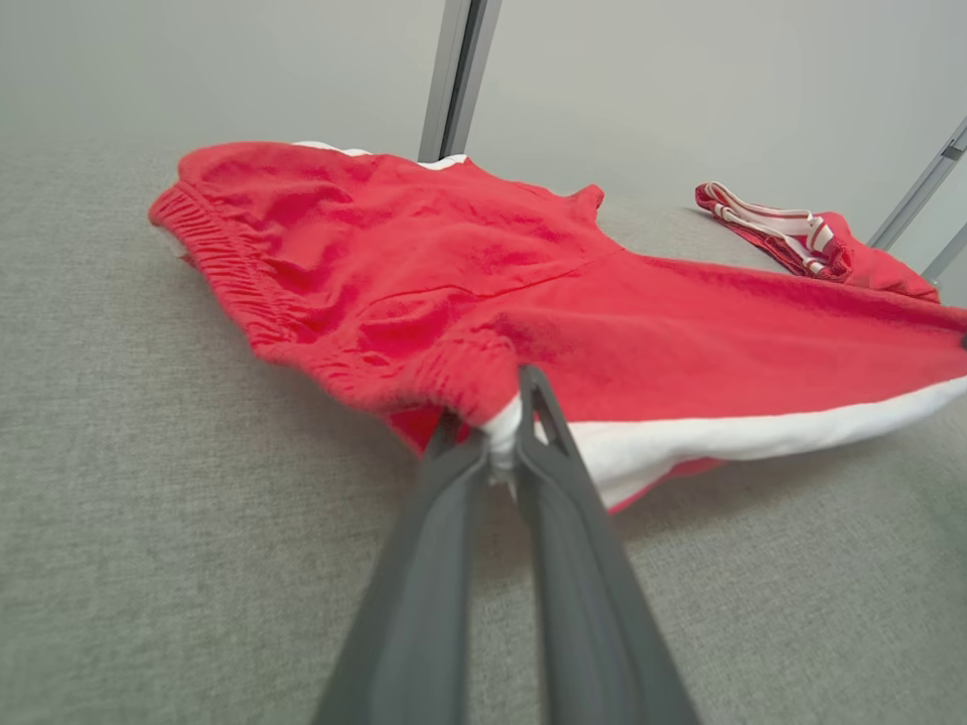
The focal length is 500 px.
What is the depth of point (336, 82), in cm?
59.0
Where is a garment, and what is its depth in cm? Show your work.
Pixel: (409, 275)
Edges: (190, 260), (926, 414)
Span in the image = √((926 − 190)² + (414 − 260)²) = 752 px
Physical span ≈ 28.7 cm
Depth = focal length × physical span ÷ span in the image = 500 × 28.7 ÷ 752 = 19.1 cm
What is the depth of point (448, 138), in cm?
70.3
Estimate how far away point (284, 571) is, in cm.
13.8
